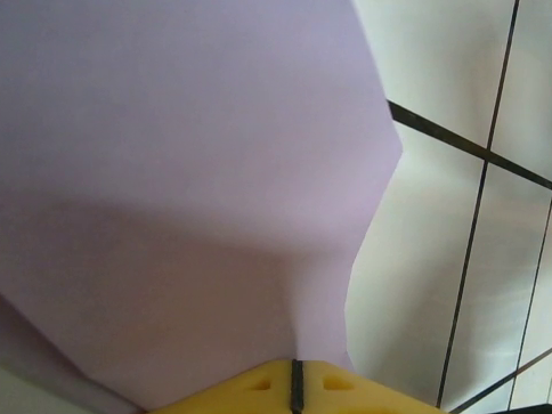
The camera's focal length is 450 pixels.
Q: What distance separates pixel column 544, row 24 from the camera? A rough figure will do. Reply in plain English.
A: Pixel column 544, row 24 sits 177 millimetres from the camera.
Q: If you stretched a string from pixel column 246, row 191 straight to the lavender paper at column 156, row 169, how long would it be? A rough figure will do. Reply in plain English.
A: Pixel column 246, row 191 and the lavender paper at column 156, row 169 sit about 18 millimetres from each other.
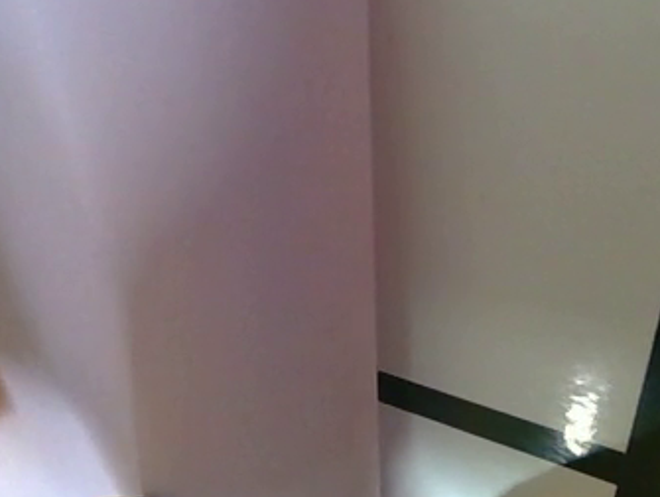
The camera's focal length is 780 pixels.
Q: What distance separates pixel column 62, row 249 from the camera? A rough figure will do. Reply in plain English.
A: Pixel column 62, row 249 sits 92 millimetres from the camera.
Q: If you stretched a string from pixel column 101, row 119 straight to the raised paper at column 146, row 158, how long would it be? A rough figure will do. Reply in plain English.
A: Pixel column 101, row 119 and the raised paper at column 146, row 158 sit about 7 millimetres from each other.
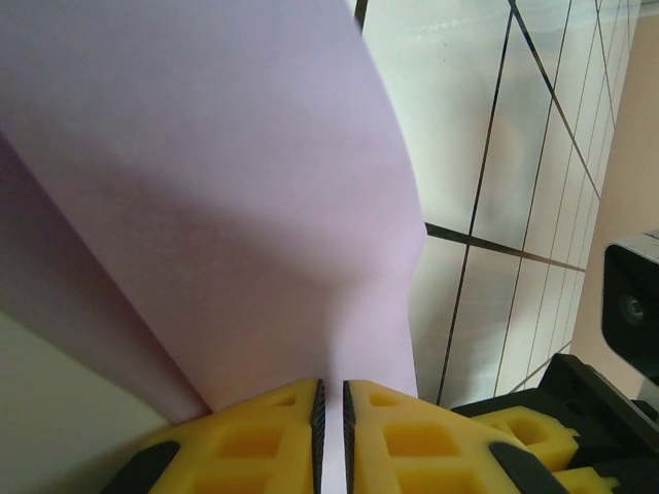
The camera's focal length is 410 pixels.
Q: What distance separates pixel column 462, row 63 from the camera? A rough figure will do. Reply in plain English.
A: Pixel column 462, row 63 sits 140 millimetres from the camera.
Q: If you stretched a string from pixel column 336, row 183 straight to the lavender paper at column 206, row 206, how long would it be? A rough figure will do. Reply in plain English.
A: Pixel column 336, row 183 and the lavender paper at column 206, row 206 sit about 33 millimetres from each other.
